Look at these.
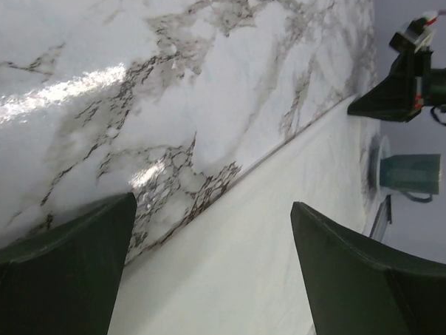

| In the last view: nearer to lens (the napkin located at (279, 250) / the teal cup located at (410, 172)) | the napkin |
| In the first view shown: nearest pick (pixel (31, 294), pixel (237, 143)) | pixel (31, 294) |
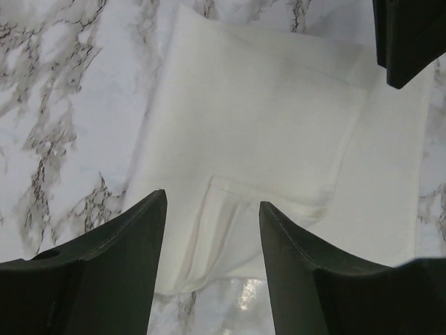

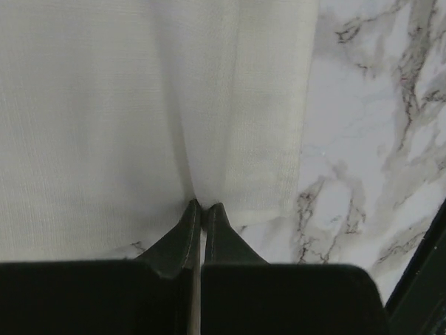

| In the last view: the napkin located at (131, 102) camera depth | 12.7 cm |
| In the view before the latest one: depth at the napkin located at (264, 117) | 28.9 cm |
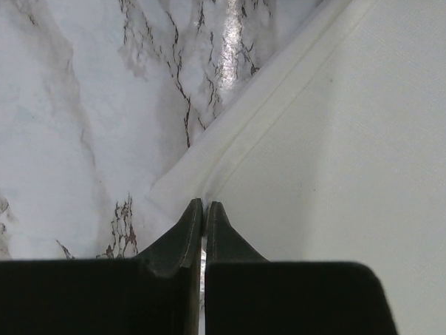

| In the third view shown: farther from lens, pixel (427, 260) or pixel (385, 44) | pixel (427, 260) |
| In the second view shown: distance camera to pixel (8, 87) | 26.0 cm |
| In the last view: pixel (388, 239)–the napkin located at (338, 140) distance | 6.8 cm |
